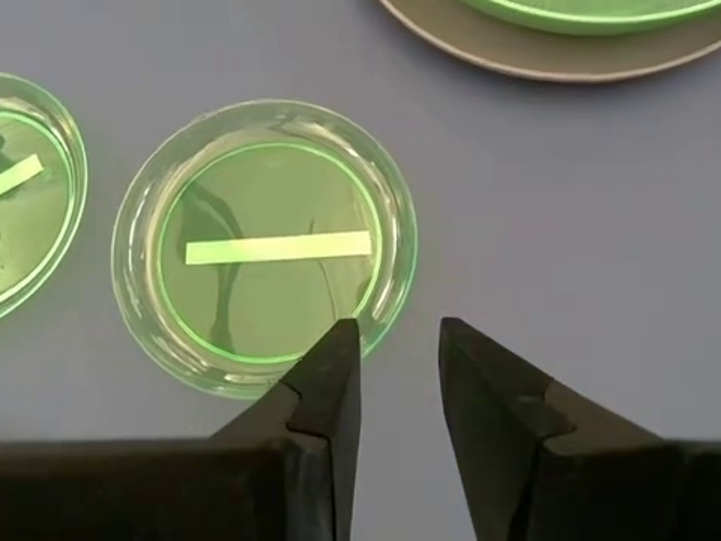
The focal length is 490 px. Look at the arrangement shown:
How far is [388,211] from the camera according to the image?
9.99 inches

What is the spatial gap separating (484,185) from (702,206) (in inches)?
4.21

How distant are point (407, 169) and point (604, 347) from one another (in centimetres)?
13.0

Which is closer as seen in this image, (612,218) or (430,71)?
(612,218)

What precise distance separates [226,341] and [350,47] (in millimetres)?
179

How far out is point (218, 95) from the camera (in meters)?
0.28

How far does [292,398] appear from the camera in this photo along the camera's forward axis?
70 mm

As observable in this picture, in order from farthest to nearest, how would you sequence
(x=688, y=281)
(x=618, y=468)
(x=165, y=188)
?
(x=165, y=188)
(x=688, y=281)
(x=618, y=468)

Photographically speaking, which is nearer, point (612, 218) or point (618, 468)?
point (618, 468)

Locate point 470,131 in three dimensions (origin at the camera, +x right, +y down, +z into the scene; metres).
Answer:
(0.059, -0.074, 0.263)

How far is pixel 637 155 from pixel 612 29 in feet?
0.21

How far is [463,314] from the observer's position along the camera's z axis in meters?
0.24

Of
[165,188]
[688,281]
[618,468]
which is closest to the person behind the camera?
[618,468]

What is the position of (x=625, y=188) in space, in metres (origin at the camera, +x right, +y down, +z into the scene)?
(0.134, -0.042, 0.250)

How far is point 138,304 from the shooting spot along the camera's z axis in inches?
9.89

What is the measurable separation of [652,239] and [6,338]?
33.5 centimetres

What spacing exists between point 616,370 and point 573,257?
0.06m

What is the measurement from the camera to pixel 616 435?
0.06 meters

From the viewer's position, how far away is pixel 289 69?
280 millimetres

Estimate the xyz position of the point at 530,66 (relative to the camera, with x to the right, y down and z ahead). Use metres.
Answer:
(0.089, -0.106, 0.256)

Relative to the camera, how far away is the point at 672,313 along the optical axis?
23.4 cm

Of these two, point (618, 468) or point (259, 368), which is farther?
point (259, 368)

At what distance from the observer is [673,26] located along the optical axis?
0.818 ft
